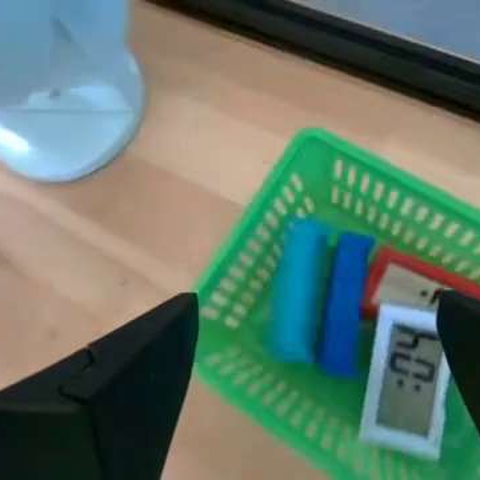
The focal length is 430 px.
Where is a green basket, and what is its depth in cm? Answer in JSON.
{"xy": [332, 184], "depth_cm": 20.8}
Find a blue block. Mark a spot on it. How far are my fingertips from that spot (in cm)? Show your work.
Where the fingertips would meet: pixel (324, 310), depth ~ 10.9 cm
Blue block: pixel (339, 352), depth ~ 18.5 cm
Ahead = object depth - fingertip depth = 18.5 - 10.9 = 7.6 cm
Right of the fingertips ~ 1.4 cm
Down from the fingertips ~ 3.1 cm
Total distance = sqrt(ahead**2 + right**2 + down**2) = sqrt(7.6**2 + 1.4**2 + 3.1**2) = 8.3 cm
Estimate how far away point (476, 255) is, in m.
0.186
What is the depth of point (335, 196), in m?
0.217
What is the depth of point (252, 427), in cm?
21.3
